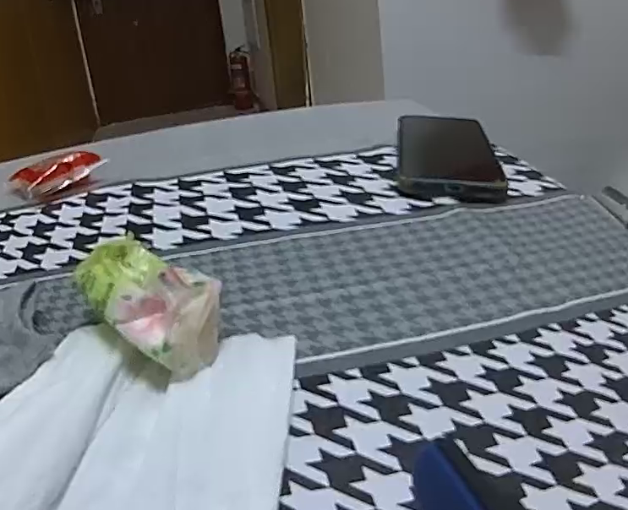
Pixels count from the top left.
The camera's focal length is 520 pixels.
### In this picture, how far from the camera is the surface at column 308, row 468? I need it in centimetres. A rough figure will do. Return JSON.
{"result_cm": 16}

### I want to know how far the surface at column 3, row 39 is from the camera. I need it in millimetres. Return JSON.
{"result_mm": 1810}

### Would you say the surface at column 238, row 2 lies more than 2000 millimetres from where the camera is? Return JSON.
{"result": true}

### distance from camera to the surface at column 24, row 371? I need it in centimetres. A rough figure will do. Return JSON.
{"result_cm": 19}

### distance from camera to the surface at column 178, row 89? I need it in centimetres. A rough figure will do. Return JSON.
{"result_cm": 372}

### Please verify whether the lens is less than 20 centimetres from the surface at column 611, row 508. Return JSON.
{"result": true}

